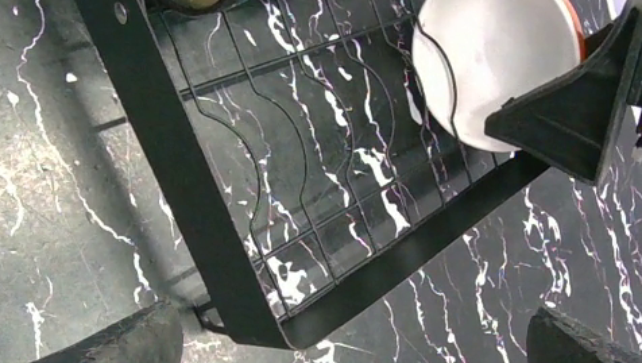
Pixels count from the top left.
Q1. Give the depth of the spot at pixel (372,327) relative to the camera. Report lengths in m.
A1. Estimated at 0.37 m.

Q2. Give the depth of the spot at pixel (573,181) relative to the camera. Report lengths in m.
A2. Estimated at 0.54 m.

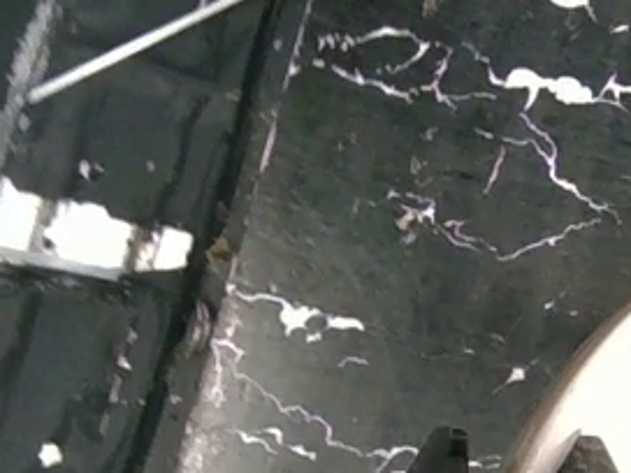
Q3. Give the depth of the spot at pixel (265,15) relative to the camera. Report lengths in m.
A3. Estimated at 0.35 m.

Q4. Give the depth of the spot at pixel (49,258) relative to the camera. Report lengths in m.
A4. Estimated at 0.35 m.

